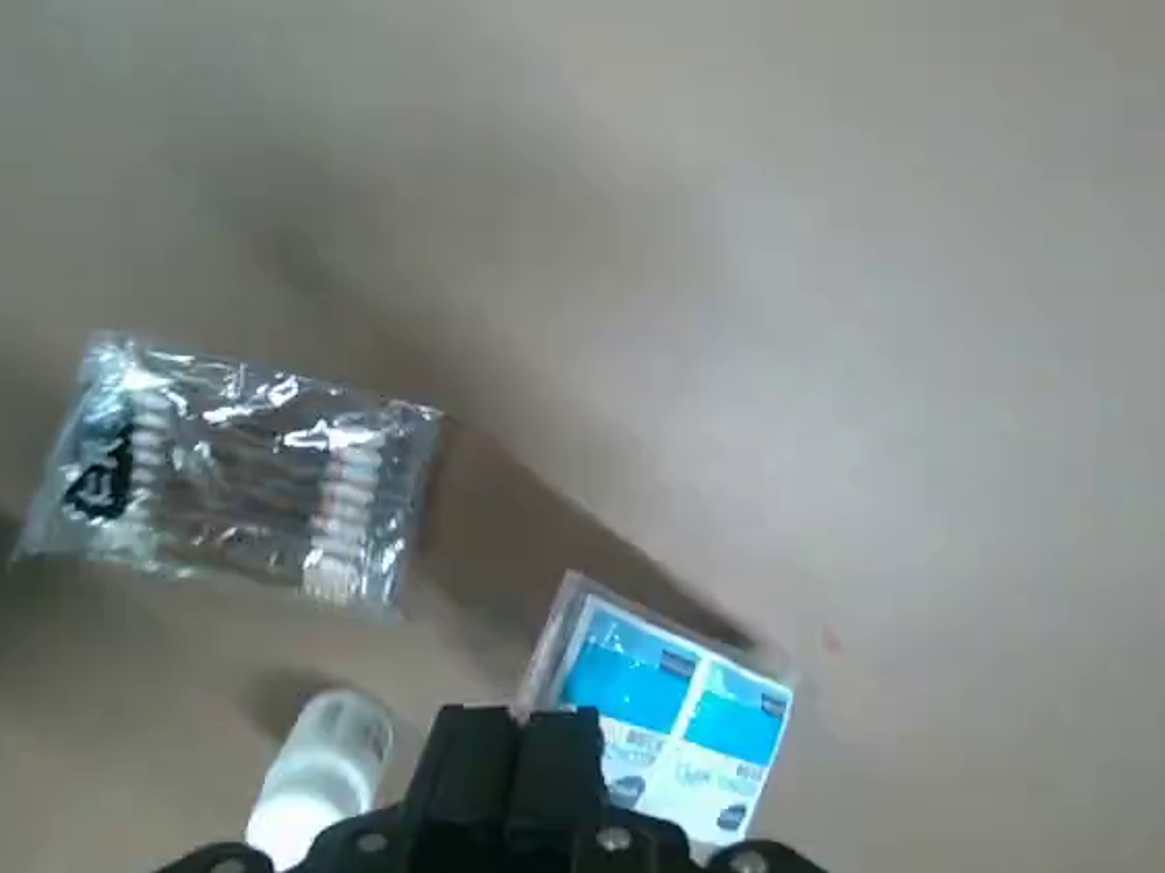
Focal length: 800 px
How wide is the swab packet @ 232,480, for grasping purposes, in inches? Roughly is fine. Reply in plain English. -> Side to side, the width of the swab packet @ 232,480 is about 3 in.
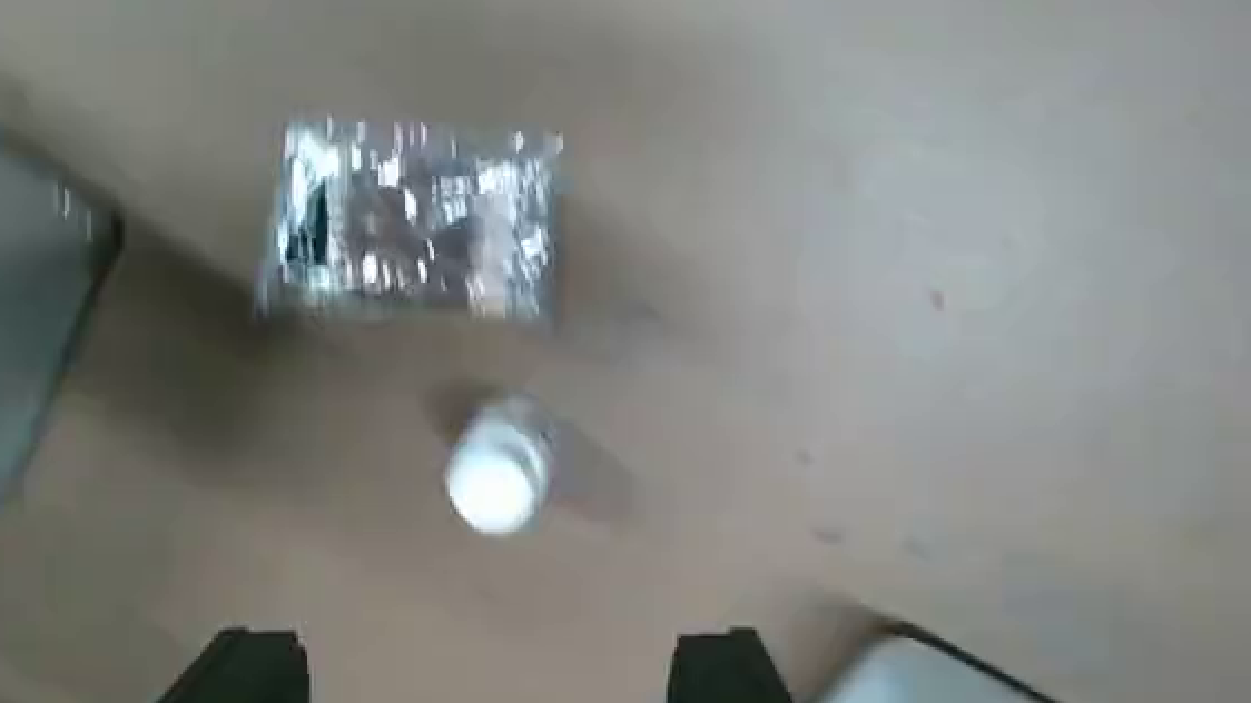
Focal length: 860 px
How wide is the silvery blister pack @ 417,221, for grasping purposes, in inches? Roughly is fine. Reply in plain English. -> Side to side, the width of the silvery blister pack @ 417,221 is about 3 in.
